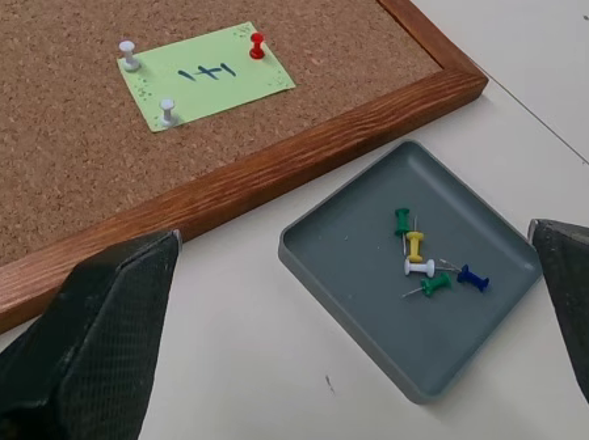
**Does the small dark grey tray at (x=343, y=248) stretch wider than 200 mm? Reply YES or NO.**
NO

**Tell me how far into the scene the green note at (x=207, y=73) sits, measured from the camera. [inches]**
10.0 in

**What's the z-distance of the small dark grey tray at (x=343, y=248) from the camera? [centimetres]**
22.4 cm

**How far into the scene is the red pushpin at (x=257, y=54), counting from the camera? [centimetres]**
26.2 cm

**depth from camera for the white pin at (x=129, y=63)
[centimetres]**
24.3 cm

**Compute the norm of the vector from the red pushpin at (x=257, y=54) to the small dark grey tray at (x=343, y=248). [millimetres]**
109 mm

